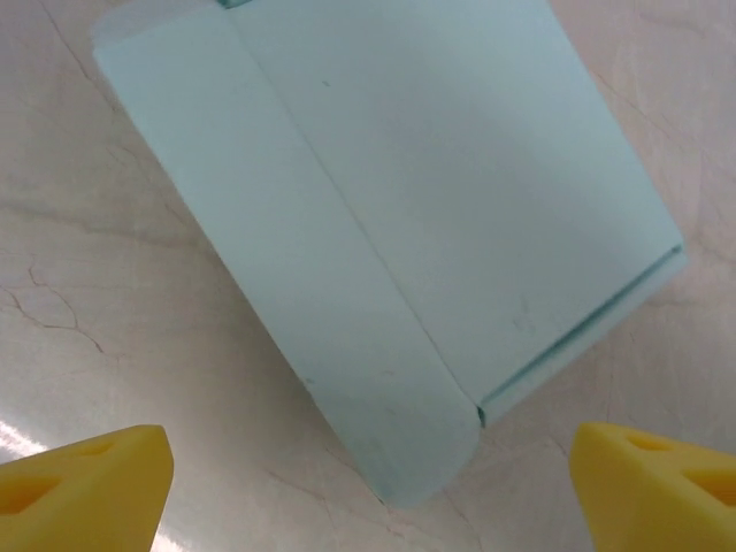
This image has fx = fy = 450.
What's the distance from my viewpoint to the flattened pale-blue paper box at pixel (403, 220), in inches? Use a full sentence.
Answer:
Measured from the camera, the flattened pale-blue paper box at pixel (403, 220) is 5.3 inches away.
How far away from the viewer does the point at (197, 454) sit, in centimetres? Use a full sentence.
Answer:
From the viewpoint of this photo, the point at (197, 454) is 15.4 centimetres away.
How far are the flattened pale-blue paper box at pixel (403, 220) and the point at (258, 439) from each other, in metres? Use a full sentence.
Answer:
The vector from the flattened pale-blue paper box at pixel (403, 220) to the point at (258, 439) has a length of 0.093 metres.
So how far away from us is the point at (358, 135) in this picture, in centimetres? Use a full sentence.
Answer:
Measured from the camera, the point at (358, 135) is 13.3 centimetres away.
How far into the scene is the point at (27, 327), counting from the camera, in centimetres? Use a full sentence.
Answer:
The depth of the point at (27, 327) is 14.5 centimetres.
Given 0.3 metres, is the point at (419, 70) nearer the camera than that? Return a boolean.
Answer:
true
